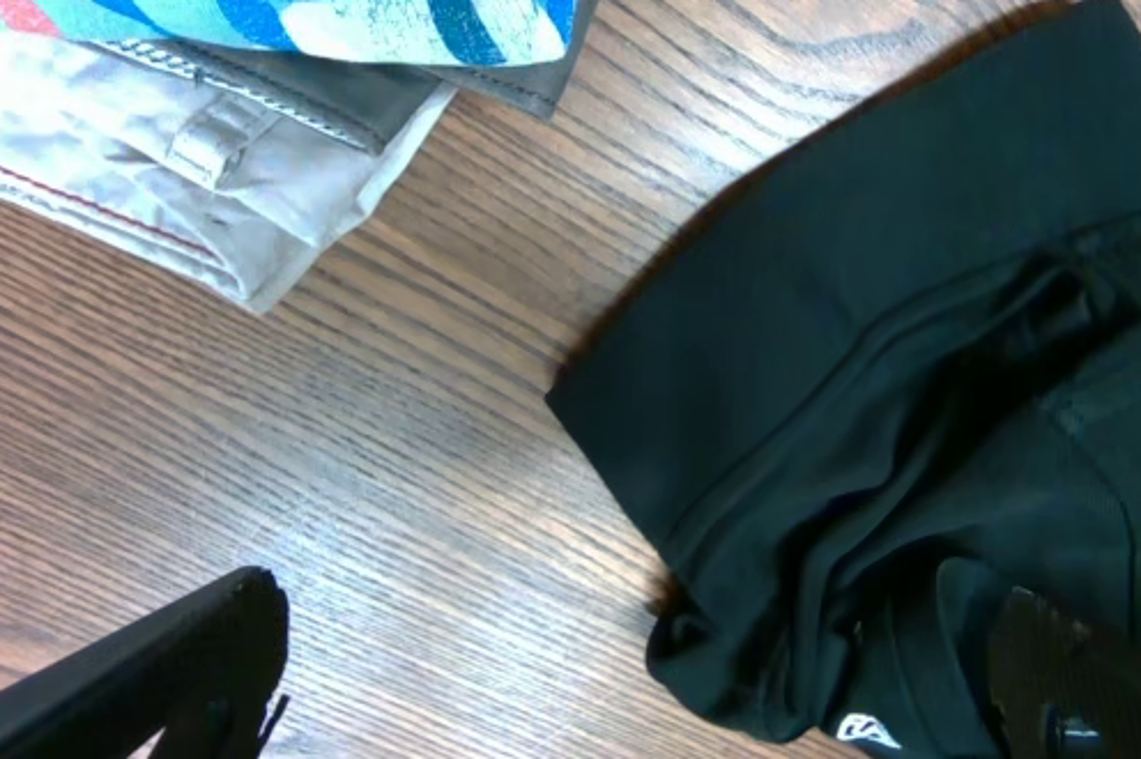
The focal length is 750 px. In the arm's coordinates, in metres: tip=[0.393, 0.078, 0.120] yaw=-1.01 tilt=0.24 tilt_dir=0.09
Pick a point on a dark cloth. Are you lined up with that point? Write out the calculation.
Dark cloth: pixel (955, 387)
Where the gripper would land: (595, 367)
Error right in the picture ≈ 0.103 m
Error up in the picture ≈ -0.006 m
Picture right, in the arm's axes = (cos(yaw), sin(yaw)) = (cos(-1.01), sin(-1.01)) = (0.532, -0.847)
Picture up, in the arm's axes = (-sin(yaw), cos(yaw)) = (0.847, 0.532)
Move = error right × picture right + error up × picture up = 0.103 × (0.532, -0.847) + (-0.006) × (0.847, 0.532) = (0.050, -0.090) m
Goal = tip + move = (0.393, 0.078) + (0.050, -0.090) = (0.443, -0.012) m
Distance to move = √(0.050² + (-0.090)²) = 0.103 m
Lined up (within 0.02 m)? 0.103 ≥ 0.02, so no
